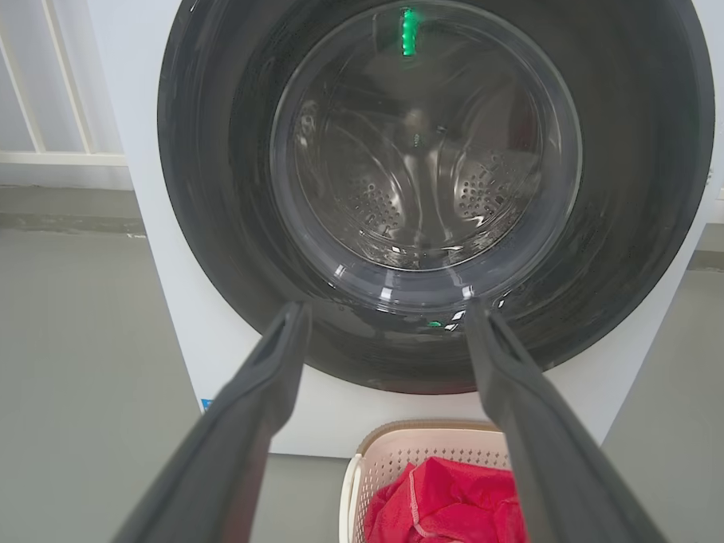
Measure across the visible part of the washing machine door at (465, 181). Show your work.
Physical size ≈ 47.3 cm
Endpoints: (165, 181), (706, 181)
Size in the image = 706 − 165 = 541 px
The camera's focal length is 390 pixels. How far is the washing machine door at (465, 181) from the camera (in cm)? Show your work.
Distance from the camera = focal length × physical size / size in the image = 390 × 47.3 / 541 = 34.1 cm
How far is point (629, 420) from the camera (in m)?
0.678
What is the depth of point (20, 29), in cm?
102.1
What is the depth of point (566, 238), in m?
0.376
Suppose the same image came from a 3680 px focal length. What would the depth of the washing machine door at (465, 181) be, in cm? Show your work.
Distance from the camera = focal length × physical size / size in the image = 3680 × 47.3 / 541 = 321.7 cm
